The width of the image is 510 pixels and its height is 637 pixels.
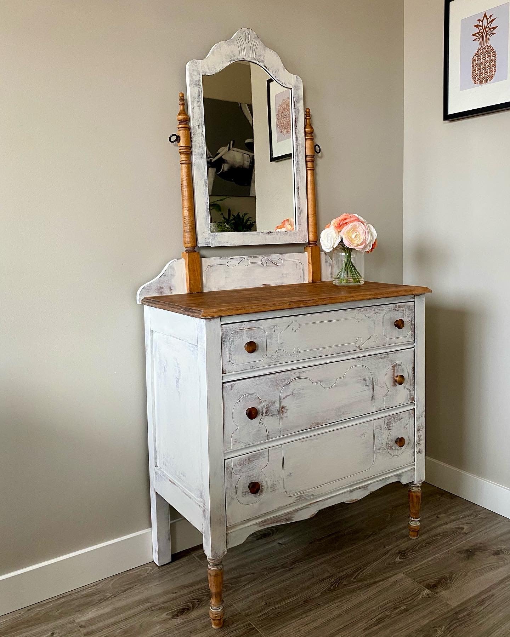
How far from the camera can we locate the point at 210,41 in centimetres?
201

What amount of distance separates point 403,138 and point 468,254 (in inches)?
26.2

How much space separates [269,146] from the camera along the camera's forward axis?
216 cm

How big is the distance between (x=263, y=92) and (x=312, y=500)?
4.99 ft

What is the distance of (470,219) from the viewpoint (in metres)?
2.34

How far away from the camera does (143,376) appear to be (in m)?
2.00

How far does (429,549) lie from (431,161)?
1640mm

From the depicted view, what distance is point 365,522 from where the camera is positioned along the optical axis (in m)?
2.28

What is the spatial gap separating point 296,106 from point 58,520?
178 centimetres

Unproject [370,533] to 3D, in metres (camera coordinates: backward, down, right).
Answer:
(-2.20, 0.86, 0.46)

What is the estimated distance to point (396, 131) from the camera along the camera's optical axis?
259 cm

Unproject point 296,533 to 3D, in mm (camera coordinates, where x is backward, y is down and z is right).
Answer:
(-2234, 872, 170)

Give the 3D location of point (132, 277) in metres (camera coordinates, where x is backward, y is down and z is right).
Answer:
(-1.94, -0.14, -0.43)

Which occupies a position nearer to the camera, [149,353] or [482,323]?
[149,353]

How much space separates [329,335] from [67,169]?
39.8 inches

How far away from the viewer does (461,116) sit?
2.29 metres

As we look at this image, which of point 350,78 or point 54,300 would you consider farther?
point 350,78

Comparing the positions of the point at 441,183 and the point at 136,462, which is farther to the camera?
the point at 441,183

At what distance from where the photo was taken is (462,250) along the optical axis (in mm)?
2395

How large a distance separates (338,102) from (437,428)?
5.08 ft

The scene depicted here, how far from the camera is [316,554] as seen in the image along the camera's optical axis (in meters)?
2.08
